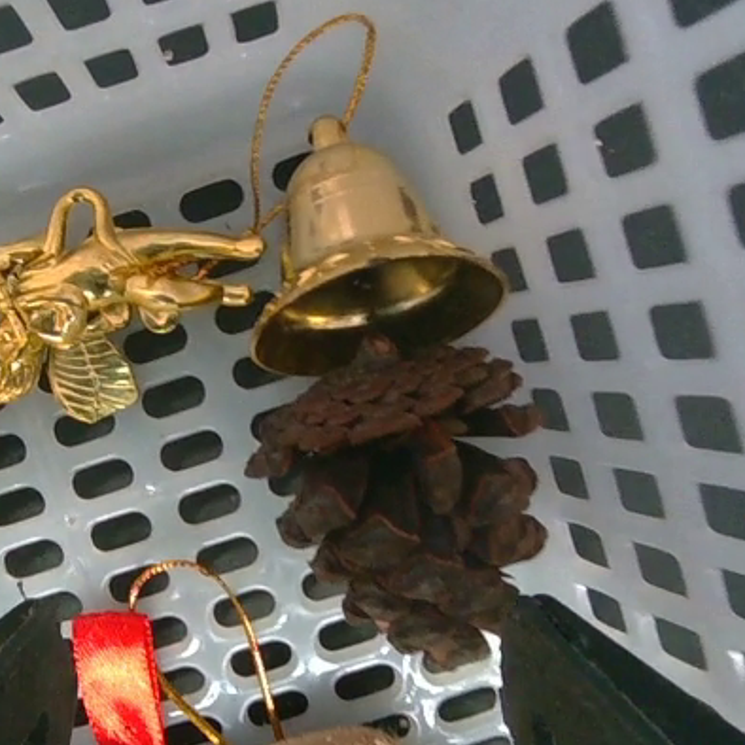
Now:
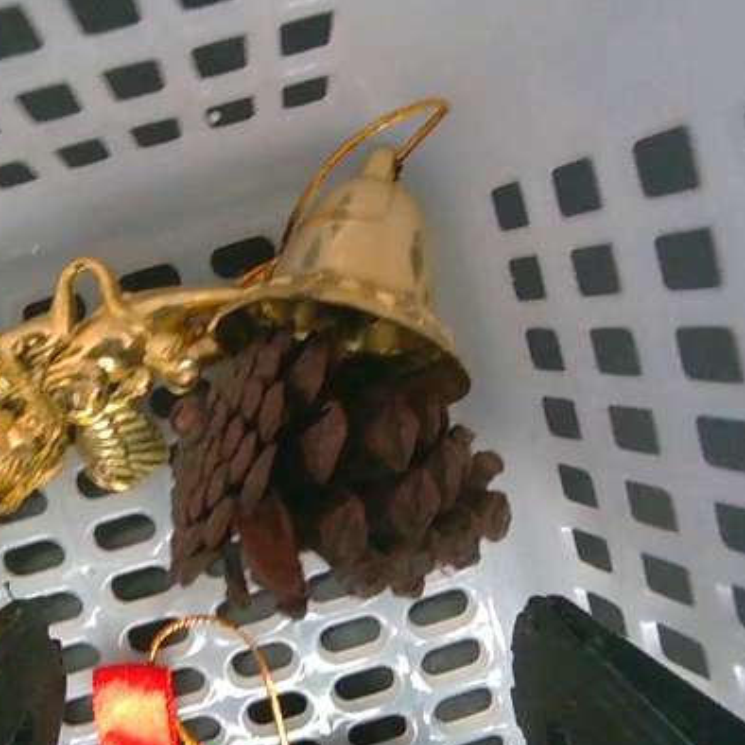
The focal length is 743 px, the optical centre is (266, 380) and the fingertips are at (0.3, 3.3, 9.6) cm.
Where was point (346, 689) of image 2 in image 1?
[330, 638]
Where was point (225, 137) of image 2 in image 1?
[184, 75]
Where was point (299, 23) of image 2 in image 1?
out of view
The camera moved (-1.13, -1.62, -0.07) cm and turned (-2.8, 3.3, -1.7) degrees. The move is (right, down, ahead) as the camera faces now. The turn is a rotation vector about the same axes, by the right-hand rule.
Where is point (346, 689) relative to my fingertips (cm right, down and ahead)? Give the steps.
Same point in image 1: (330, 638)
Lens distortion: small
Without the rotation = (330, 638) rotated by (2.8, -3.3, 1.7) degrees = (279, 598)
Disparity in y = 598 - 689 = -91 px
Pixels from centre = 598 - 380 = 218 px
Depth = (focal length · move down - pixels from centre · move ahead) / disparity = (743 · (-1.62) - 218 · (-0.07)) / (-91) = (-1203.66 - (-15.26)) / (-91) = -1188.4 / (-91) = 13.1 cm
Right of the camera = (x - centre x) · depth / focal length = (346 - 266) · 13.1 / 743 = 1.4 cm
Down from the camera = (y - centre y) · depth / focal length = (689 - 380) · 13.1 / 743 = 5.4 cm
Offset = (right, down, depth) - fingertips = (1.4, 5.4, 13.1) - (0.3, 3.3, 9.6) = (1.1, 2.1, 3.5) cm
Between the fingers? no
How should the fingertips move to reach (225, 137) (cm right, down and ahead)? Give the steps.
Same point in image 1: (184, 75)
Lens distortion: small
Without the rotation = (184, 75) rotated by (2.8, -3.3, 1.7) degrees = (148, 26)
Disparity in y = 26 - 137 = -111 px
Pixels from centre = 26 - 380 = -354 px
Depth = (focal length · move down - pixels from centre · move ahead) / disparity = (743 · (-1.62) - (-354) · (-0.07)) / (-111) = (-1203.66 - 24.78) / (-111) = -1228.44 / (-111) = 11.1 cm
Right of the camera = (x - centre x) · depth / focal length = (225 - 266) · 11.1 / 743 = -0.6 cm
Down from the camera = (y - centre y) · depth / focal length = (137 - 380) · 11.1 / 743 = -3.6 cm
Offset = (right, down, depth) - fingertips = (-0.6, -3.6, 11.1) - (0.3, 3.3, 9.6) = (-0.9, -6.9, 1.5) cm
Between the fingers? no
